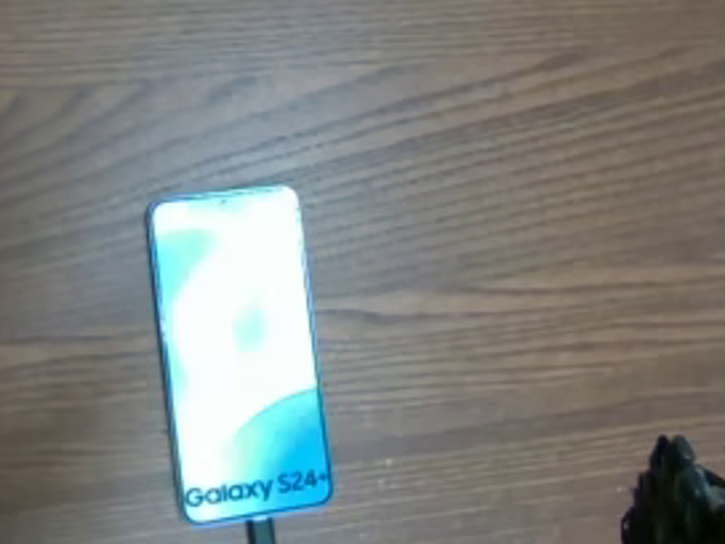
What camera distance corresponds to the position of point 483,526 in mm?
471

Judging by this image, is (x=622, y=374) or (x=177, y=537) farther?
(x=622, y=374)

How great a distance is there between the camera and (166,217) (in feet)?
1.37

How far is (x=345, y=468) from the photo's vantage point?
1.476 feet

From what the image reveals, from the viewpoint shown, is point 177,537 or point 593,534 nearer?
point 177,537

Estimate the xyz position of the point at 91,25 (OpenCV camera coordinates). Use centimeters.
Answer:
(-13.6, -12.4, 41.6)

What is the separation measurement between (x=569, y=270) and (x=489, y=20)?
0.14 m

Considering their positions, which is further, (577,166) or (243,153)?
(577,166)

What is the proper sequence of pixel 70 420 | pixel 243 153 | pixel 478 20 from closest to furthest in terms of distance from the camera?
pixel 70 420, pixel 243 153, pixel 478 20

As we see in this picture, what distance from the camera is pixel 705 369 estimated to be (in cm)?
51.4

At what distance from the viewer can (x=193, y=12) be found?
43.2 cm

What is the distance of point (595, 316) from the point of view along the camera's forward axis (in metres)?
0.49

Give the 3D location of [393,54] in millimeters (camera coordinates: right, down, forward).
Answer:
(16, -117, 464)

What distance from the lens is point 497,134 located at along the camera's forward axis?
0.48 metres

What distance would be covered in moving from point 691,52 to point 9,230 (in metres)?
0.39

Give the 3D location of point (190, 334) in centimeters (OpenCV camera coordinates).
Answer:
(-8.4, 3.0, 41.9)

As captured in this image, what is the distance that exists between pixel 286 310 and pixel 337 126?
0.10m

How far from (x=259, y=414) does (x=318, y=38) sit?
7.71 inches

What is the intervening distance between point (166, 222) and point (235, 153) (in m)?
0.05

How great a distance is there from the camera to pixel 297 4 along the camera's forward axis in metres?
0.45

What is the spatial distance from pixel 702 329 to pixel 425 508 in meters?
0.19

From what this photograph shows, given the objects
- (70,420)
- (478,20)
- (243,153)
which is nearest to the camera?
(70,420)

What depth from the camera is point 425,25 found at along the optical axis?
470 mm
